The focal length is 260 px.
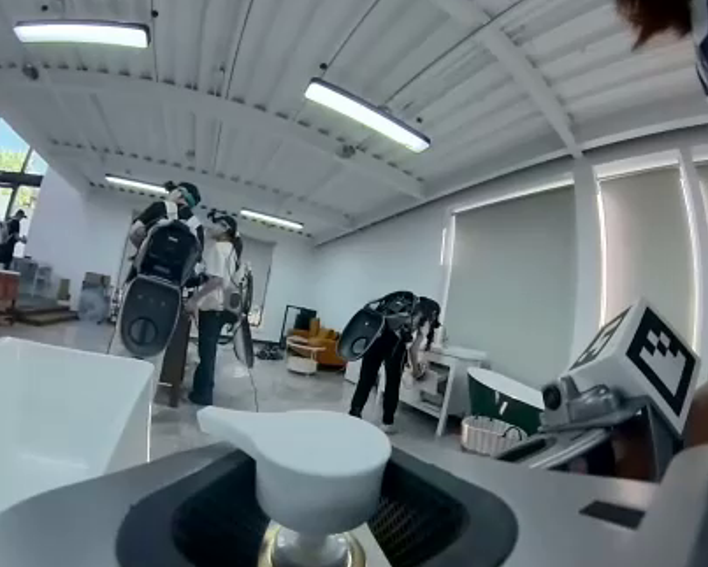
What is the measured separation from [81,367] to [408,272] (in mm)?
3602

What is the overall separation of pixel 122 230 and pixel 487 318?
19.472 feet

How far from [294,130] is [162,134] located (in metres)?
1.811

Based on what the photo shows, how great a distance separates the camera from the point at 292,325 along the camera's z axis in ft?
16.570

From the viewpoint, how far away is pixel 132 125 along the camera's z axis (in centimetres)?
238.7

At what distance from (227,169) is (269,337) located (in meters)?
3.076

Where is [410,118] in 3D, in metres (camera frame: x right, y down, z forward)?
(0.565, -1.582, 2.372)

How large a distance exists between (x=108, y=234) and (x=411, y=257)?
5.337 metres

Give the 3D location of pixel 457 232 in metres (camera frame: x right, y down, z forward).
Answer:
(1.299, -0.645, 3.276)

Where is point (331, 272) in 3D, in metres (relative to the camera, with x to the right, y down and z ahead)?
(-0.461, -0.219, 5.389)

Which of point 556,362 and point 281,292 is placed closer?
point 556,362

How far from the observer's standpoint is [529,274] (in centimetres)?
244.3

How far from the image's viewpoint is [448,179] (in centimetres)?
316.0

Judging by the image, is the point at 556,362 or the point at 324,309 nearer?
the point at 556,362

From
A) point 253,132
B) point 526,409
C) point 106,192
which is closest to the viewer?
point 526,409

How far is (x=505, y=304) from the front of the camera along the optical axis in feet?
8.523

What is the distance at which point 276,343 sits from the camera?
4.975 m

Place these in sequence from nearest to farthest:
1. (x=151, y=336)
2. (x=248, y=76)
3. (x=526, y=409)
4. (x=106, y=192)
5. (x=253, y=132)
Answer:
(x=151, y=336), (x=526, y=409), (x=248, y=76), (x=253, y=132), (x=106, y=192)

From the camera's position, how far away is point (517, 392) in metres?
1.750

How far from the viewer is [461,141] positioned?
100.96 inches

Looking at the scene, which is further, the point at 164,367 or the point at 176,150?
the point at 176,150

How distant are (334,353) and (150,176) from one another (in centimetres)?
412.2

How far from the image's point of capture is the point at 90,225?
3515 mm
